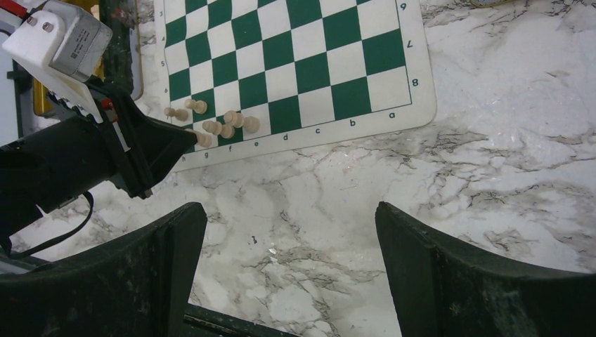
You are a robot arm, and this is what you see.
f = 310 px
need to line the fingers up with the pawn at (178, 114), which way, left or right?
left

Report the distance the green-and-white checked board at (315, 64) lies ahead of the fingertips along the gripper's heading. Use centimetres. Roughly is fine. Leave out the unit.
21

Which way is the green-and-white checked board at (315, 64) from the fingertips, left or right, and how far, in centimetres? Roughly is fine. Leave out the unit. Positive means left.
-2

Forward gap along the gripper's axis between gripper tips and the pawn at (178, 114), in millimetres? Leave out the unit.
220

